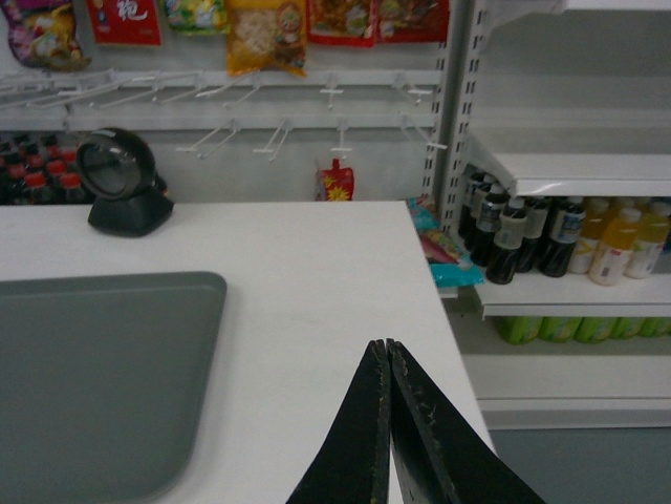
Question: Give me the depth of point (x=58, y=132). Give it in cm. A rough figure will do. Digits only.
Answer: 99

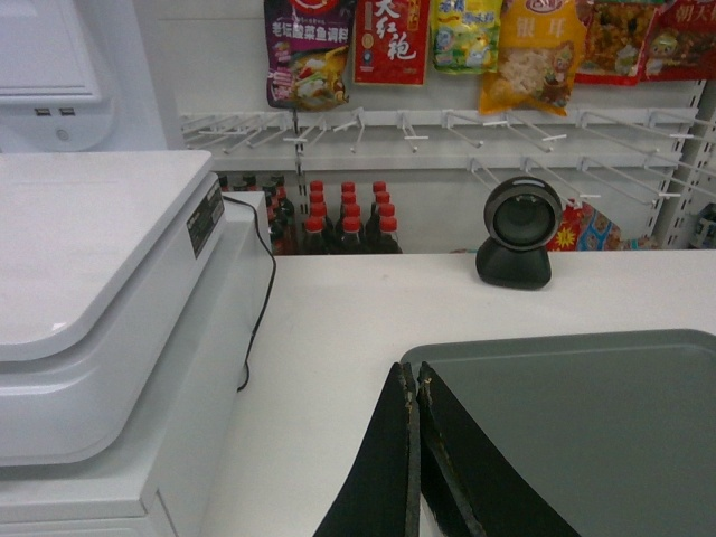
Question: Give me the depth of point (x=442, y=186). Give it in cm. A rough figure will do. Digits only.
Answer: 106

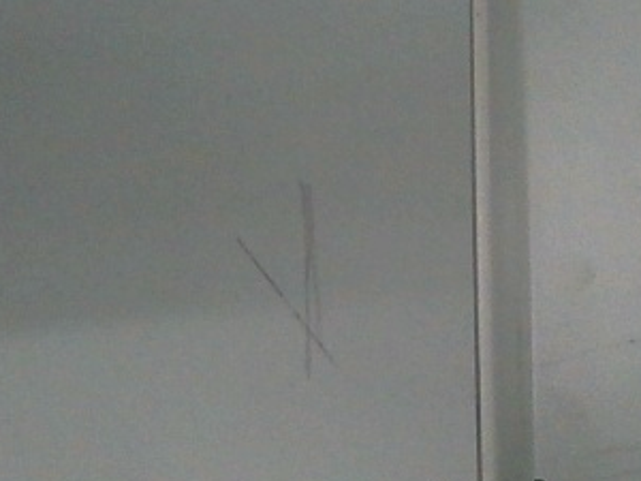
Question: Give me the depth of point (x=635, y=462). Give it in cm. A rough figure will do. Digits only.
Answer: 10

